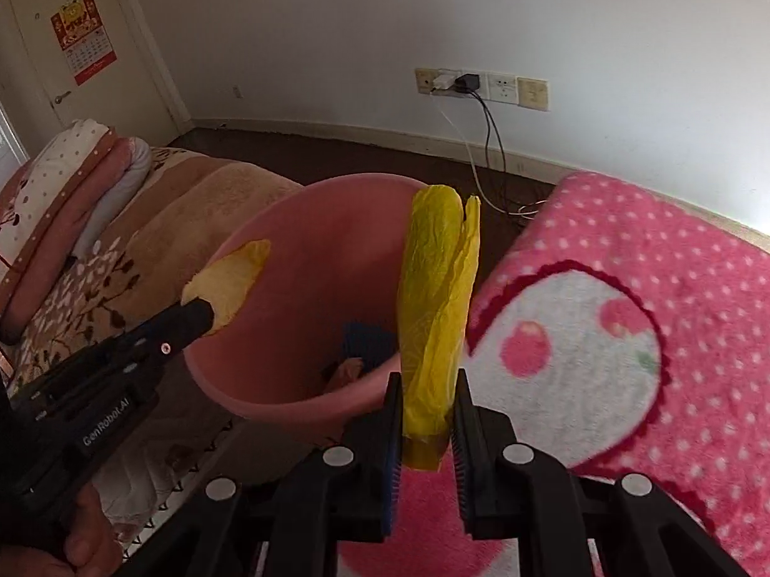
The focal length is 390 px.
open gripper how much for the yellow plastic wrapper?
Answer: 2.1cm
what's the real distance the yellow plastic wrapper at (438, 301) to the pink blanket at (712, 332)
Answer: 19.2cm
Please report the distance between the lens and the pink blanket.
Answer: 19.1cm
